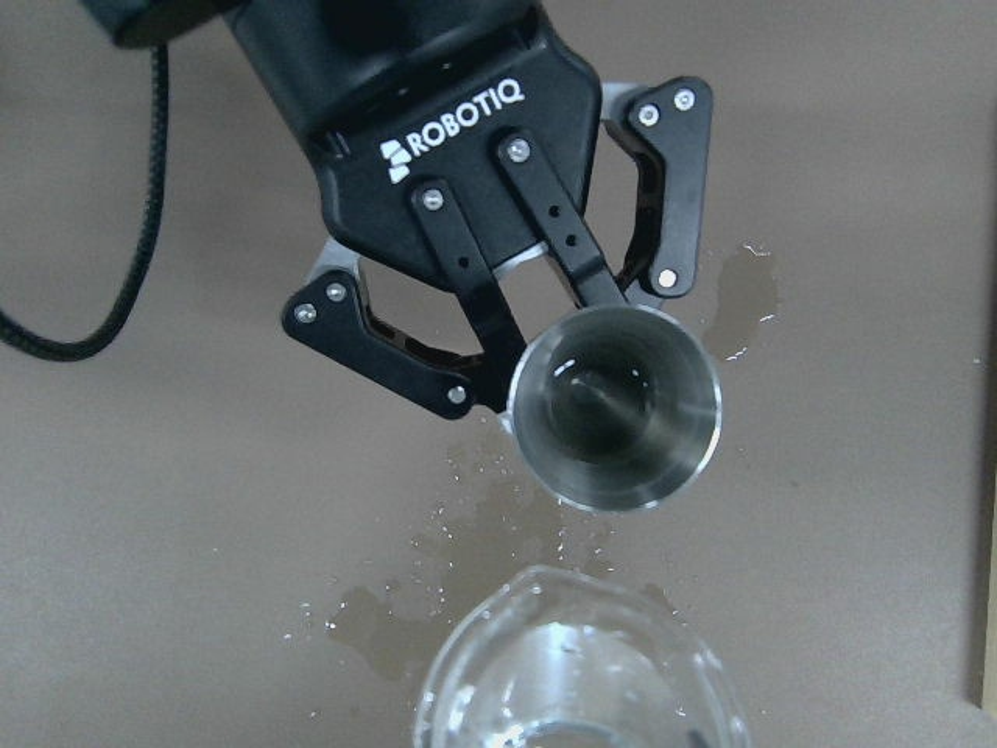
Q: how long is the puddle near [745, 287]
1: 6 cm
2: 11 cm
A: 1: 6 cm
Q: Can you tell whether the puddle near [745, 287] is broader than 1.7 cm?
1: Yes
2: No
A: 1: Yes
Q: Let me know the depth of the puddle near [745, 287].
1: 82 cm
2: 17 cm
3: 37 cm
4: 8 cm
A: 3: 37 cm
